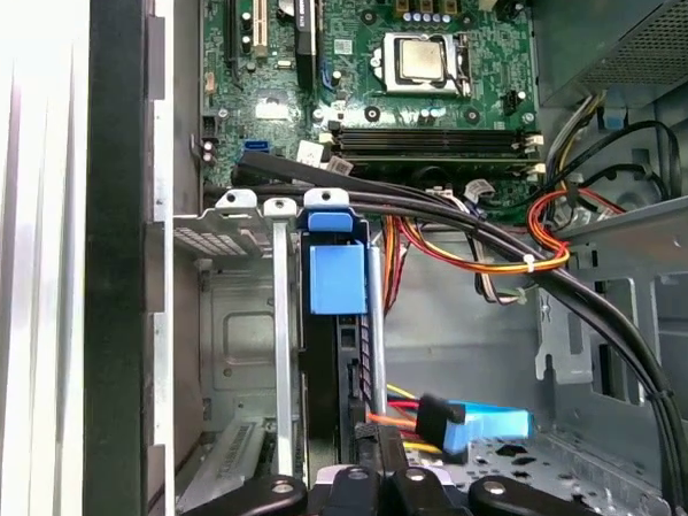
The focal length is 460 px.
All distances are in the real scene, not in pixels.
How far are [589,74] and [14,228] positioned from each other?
0.41m

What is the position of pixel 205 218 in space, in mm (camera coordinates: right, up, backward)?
(-54, 15, -177)

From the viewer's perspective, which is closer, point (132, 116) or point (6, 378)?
point (132, 116)

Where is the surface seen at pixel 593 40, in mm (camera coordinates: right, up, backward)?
(158, 138, -285)

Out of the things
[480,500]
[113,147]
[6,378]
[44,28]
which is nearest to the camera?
[480,500]

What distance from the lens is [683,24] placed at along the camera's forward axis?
0.814 ft

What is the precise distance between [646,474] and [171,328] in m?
0.25

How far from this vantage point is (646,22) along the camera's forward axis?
0.805ft

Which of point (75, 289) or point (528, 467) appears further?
point (75, 289)

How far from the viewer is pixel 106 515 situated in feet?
0.47

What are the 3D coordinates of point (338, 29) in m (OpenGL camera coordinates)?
(-0.004, 0.167, -0.333)

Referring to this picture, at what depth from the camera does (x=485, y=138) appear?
0.33 m

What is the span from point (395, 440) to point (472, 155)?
0.24 m

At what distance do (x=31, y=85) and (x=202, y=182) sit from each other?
149 mm

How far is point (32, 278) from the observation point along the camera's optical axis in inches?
12.41

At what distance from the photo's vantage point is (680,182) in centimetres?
33.3

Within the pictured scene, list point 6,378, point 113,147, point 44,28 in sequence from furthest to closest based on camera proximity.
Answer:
point 44,28 > point 6,378 > point 113,147

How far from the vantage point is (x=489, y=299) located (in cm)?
28.9

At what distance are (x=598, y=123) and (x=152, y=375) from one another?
360mm

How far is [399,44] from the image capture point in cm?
33.0

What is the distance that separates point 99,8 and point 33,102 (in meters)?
0.22

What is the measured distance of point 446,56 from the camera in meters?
0.33

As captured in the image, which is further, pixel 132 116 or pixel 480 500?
pixel 132 116
